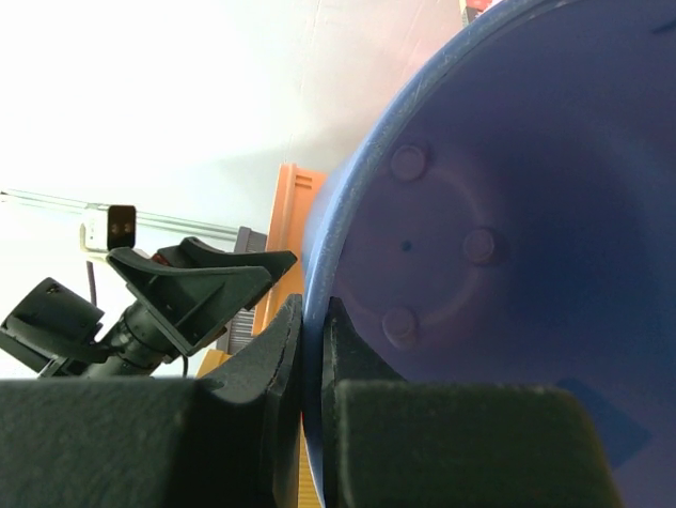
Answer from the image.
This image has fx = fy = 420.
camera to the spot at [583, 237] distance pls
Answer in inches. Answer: 7.0 in or so.
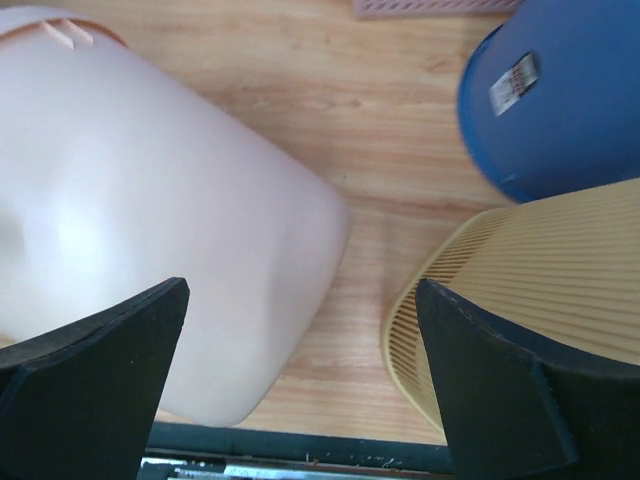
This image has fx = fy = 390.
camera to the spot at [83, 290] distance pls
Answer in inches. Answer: 8.1 in or so.
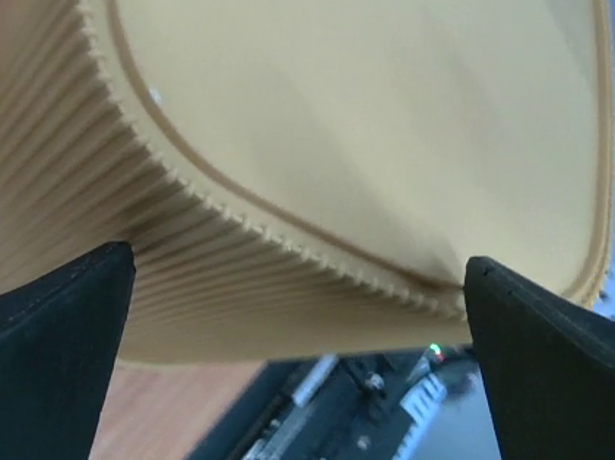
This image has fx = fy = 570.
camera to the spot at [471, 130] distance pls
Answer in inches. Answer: 6.9 in or so.
